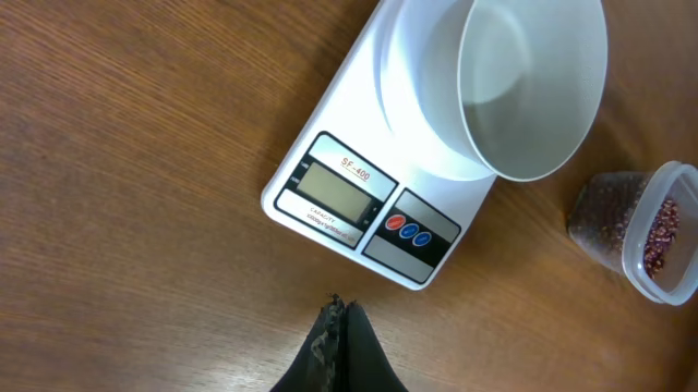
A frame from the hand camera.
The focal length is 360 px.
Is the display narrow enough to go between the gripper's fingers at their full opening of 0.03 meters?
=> Yes
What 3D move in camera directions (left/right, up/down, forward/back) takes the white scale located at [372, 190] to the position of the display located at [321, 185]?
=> Left: 0.033 meters / up: 0.002 meters / back: 0.015 meters
